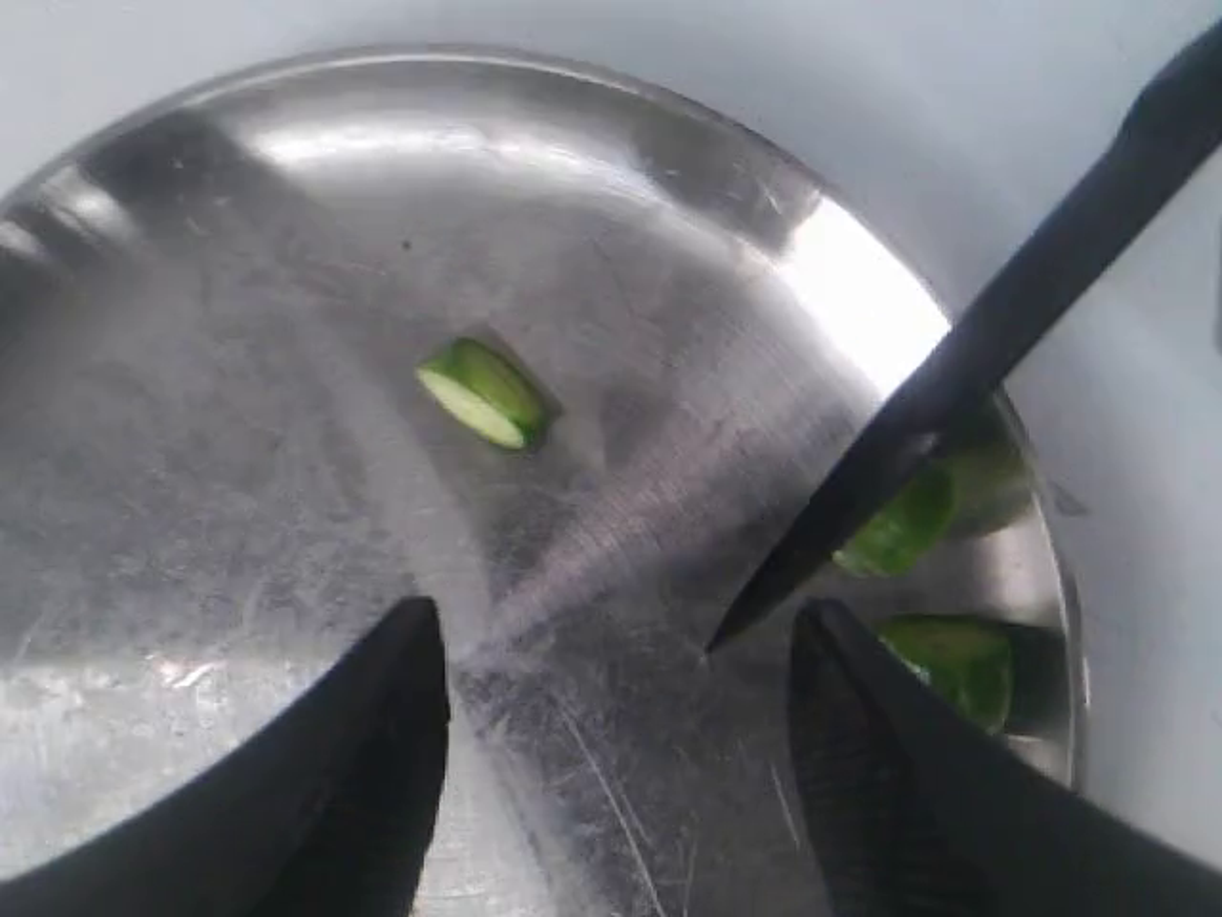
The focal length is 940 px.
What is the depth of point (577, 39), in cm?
21.5
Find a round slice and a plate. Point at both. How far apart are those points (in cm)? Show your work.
Round slice: at (468, 377), depth ≈ 18.2 cm
Plate: at (235, 472), depth ≈ 19.8 cm
Gap in the image plane ≈ 5.4 cm
Depth gap = 19.8 - 18.2 = 1.6 cm
Distance = sqrt(gap in the image plane^2 + depth gap^2) = sqrt(5.4^2 + 1.6^2) = 5.6 cm
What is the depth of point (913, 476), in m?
0.18
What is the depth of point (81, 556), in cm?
19.4
